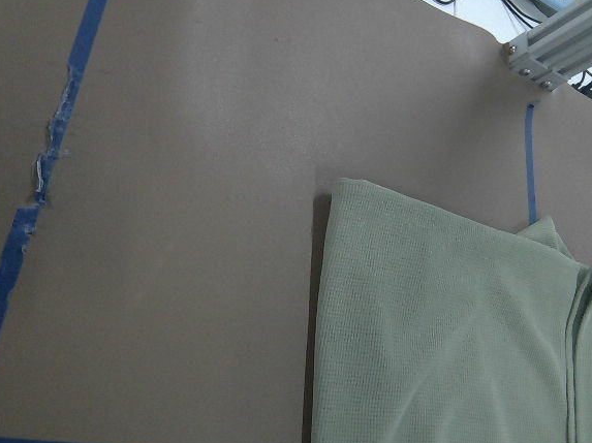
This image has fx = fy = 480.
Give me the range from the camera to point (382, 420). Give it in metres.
0.31

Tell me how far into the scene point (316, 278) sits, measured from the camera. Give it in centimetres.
32

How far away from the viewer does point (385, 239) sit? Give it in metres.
0.35

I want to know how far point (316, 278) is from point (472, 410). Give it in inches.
6

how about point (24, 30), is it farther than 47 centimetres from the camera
No

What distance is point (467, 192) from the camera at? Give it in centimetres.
41

